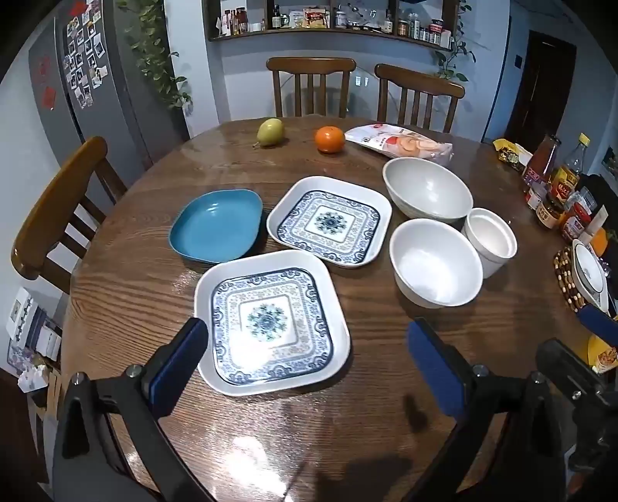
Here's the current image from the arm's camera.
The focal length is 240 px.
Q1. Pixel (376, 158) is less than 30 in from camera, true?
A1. Yes.

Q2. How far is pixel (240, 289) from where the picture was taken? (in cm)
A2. 25.8 cm.

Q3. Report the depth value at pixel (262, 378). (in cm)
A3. 19.9 cm, roughly.

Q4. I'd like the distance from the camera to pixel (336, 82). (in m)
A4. Somewhere near 1.093 m.

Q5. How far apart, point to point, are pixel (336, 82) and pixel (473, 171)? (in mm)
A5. That's roughly 1039 mm.

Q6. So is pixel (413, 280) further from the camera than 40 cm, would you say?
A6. No.

